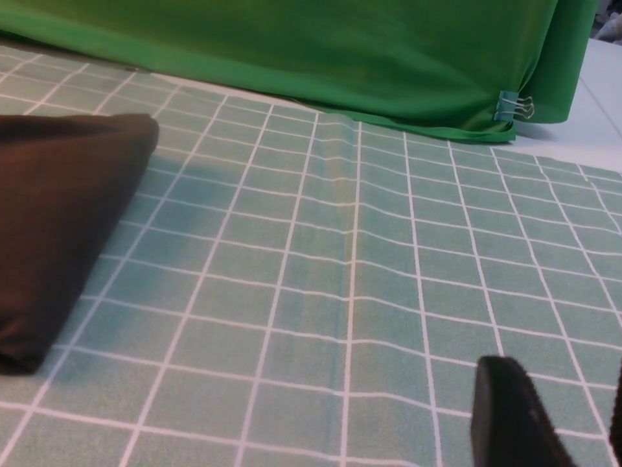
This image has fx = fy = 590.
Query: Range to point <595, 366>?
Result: 28.0 cm.
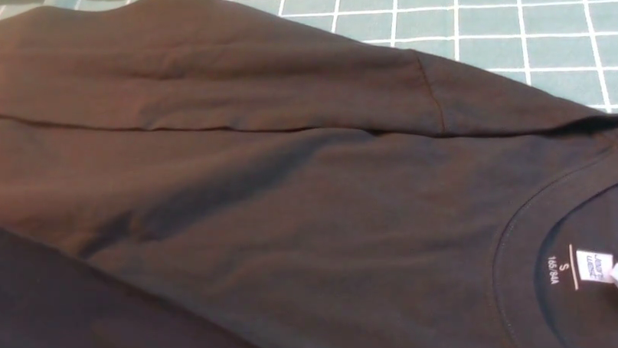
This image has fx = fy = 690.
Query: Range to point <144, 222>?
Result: 32.8 cm.
